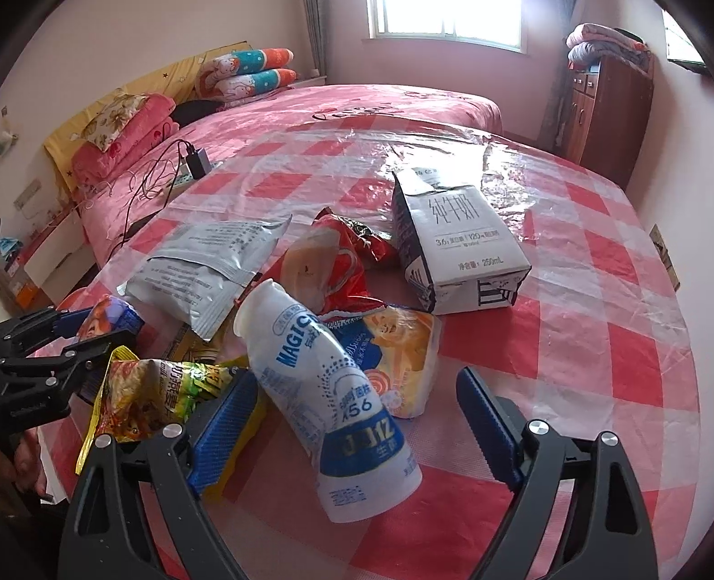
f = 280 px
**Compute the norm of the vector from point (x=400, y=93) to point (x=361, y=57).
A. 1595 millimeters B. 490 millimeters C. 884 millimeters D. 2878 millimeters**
A. 1595 millimeters

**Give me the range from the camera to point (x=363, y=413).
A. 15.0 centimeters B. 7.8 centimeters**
B. 7.8 centimeters

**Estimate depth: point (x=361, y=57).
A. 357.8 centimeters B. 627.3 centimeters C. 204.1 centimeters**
C. 204.1 centimeters

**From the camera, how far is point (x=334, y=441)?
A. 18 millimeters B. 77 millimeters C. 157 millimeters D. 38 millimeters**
B. 77 millimeters

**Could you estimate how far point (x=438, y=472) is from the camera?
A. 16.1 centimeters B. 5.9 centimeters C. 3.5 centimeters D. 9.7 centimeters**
D. 9.7 centimeters

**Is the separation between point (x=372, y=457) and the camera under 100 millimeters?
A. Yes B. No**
A. Yes

